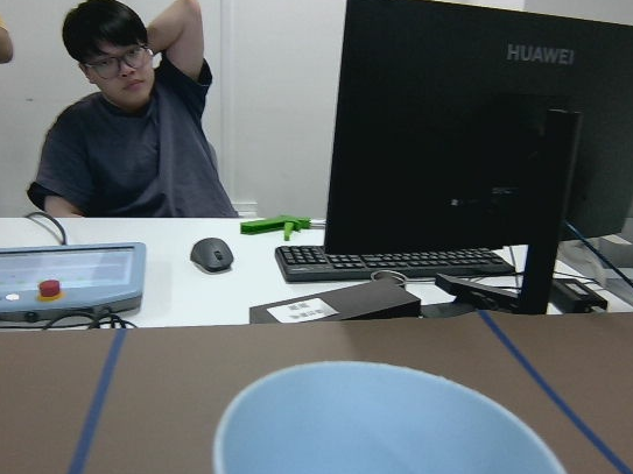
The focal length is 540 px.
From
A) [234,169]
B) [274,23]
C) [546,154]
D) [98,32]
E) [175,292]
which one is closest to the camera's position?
[546,154]

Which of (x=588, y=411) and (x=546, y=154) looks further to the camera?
(x=546, y=154)

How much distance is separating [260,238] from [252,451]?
96.5 cm

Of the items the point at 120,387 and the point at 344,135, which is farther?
the point at 344,135

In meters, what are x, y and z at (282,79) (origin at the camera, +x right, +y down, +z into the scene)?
(-0.141, -0.657, 2.240)

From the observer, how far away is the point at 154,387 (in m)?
0.47

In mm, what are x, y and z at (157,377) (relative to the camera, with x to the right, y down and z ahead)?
(-141, 126, 479)

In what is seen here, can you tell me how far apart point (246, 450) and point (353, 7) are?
0.52m

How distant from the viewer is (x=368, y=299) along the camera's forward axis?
732 millimetres

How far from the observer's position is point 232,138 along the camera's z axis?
229.2 cm

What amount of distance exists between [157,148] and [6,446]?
1.07 metres

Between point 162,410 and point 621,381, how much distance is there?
1.404 feet

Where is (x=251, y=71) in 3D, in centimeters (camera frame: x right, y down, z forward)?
(-26.9, -68.3, 221.3)

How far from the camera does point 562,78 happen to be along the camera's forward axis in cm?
70.4

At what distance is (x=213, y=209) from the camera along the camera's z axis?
1.43 metres

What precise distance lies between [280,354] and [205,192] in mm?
962

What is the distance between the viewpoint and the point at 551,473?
15.9 centimetres

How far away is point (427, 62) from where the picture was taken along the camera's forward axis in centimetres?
62.9

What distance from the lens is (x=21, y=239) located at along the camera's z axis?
104.5cm

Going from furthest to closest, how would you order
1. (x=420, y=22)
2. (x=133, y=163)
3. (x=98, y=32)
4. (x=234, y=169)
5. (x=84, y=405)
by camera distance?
(x=234, y=169) → (x=133, y=163) → (x=98, y=32) → (x=420, y=22) → (x=84, y=405)

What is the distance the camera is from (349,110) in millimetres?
618

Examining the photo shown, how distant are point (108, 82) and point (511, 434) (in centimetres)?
127.9

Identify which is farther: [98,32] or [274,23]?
[274,23]
